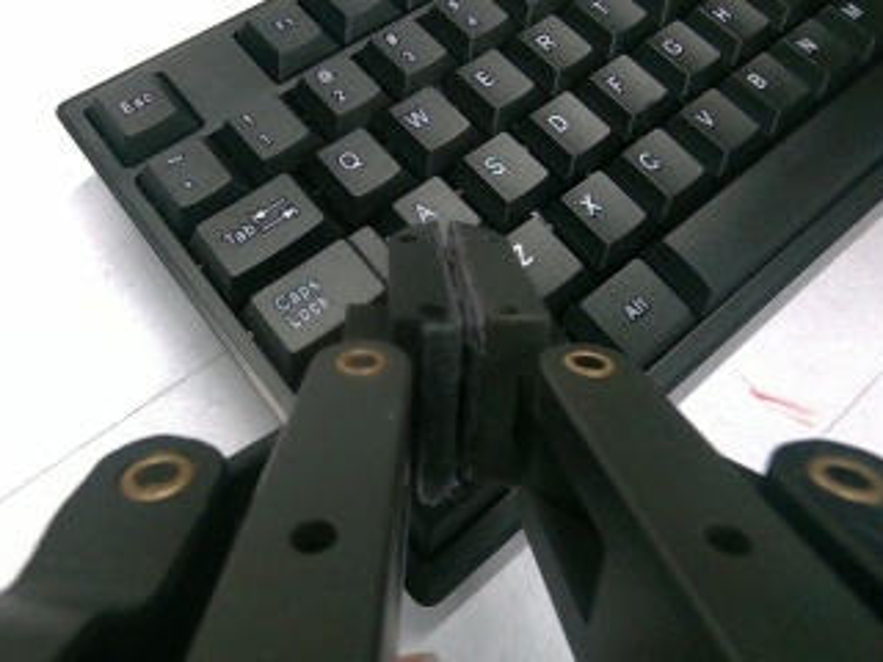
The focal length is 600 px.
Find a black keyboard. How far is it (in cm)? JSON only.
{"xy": [674, 136], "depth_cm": 13.5}
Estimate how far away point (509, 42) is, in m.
0.14
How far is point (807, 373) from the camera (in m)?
0.13
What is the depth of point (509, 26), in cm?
14.3
